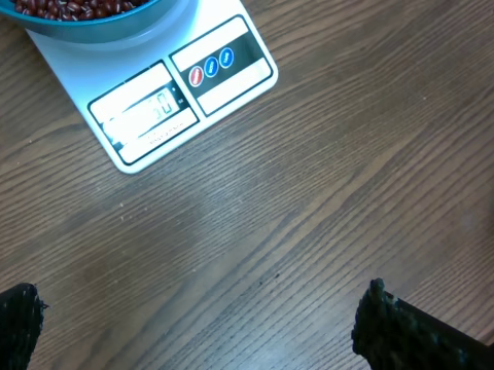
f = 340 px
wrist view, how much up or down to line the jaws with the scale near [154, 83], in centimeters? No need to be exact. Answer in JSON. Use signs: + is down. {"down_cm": -3}
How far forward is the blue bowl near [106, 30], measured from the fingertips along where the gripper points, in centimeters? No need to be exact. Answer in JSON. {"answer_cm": 15}
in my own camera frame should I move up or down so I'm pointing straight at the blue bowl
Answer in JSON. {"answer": "up"}
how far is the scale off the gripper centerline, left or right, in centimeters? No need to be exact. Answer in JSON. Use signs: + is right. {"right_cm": -4}
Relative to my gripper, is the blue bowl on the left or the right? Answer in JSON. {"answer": "left"}
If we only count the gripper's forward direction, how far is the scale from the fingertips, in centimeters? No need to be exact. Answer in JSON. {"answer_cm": 19}
